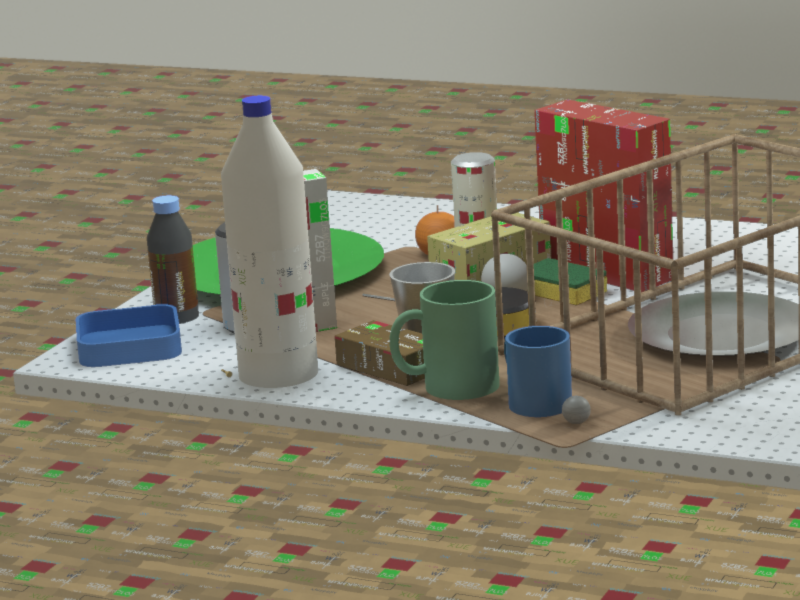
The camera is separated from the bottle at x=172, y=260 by 2.8 m.
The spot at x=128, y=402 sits 2.7 m from the camera.
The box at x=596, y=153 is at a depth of 2.9 m.
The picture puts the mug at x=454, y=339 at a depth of 2.6 m.
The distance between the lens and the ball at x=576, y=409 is 2.5 m.
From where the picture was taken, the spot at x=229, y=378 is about 2.7 m away.
